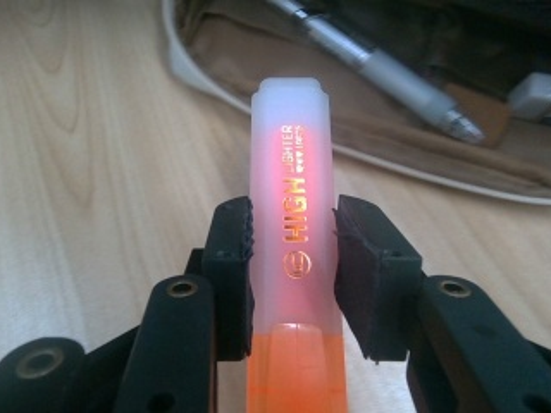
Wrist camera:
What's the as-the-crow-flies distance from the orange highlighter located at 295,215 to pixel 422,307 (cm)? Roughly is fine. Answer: 4 cm
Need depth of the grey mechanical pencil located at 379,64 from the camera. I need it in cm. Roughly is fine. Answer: 16 cm
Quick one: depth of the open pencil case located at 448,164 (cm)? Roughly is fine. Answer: 15 cm
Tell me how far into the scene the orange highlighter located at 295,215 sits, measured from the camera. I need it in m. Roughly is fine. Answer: 0.09 m
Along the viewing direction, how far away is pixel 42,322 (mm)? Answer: 126 mm
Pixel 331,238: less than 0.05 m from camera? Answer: no
